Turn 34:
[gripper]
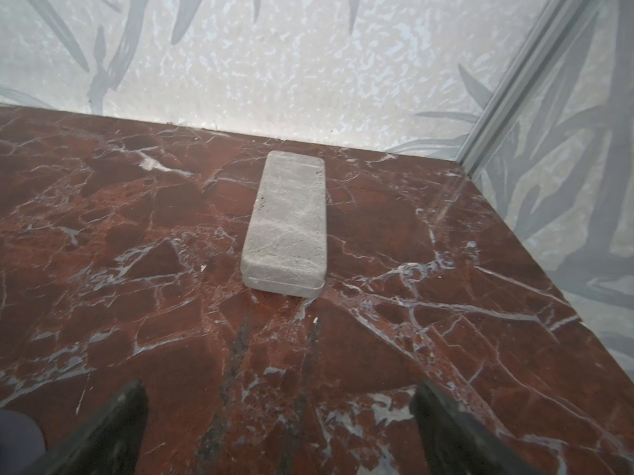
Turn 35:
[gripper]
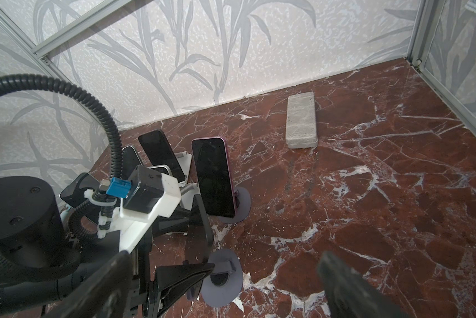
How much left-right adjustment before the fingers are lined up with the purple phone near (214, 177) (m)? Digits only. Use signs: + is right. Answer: -0.019
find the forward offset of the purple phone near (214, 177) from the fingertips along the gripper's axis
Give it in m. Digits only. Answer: 0.229
